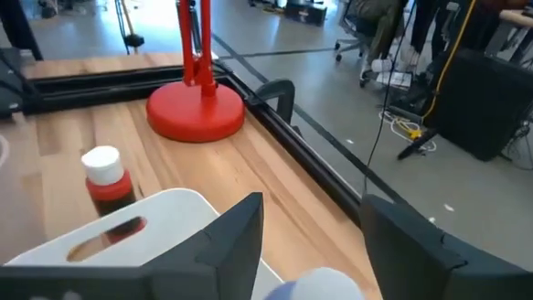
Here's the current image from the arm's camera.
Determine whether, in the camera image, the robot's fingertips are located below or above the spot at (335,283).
above
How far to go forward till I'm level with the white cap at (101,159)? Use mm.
about 126 millimetres
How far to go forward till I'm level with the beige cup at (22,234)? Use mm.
about 91 millimetres
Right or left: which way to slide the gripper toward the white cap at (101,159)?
left
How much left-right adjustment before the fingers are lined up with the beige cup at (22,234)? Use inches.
8.3 inches left
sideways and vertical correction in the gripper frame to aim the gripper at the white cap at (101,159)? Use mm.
161 millimetres left / 22 millimetres down
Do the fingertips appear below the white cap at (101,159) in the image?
yes
